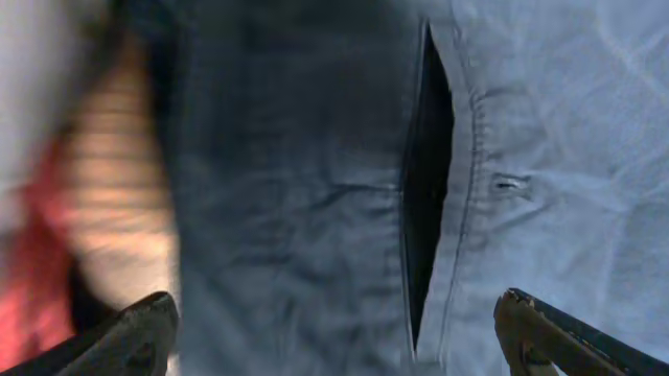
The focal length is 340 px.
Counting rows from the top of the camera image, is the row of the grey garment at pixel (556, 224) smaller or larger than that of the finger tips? smaller
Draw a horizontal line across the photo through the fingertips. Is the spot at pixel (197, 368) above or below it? below
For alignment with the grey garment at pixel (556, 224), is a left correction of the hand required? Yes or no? no
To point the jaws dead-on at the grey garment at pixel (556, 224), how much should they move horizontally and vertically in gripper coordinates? 5.0 inches right, then 1.2 inches down
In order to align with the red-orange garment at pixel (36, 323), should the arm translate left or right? left
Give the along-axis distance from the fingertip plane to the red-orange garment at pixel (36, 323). about 0.6 inches
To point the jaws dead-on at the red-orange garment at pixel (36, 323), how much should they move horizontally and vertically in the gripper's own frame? 4.2 inches left, then 0.9 inches down
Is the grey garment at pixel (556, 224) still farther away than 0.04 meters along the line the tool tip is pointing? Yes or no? yes
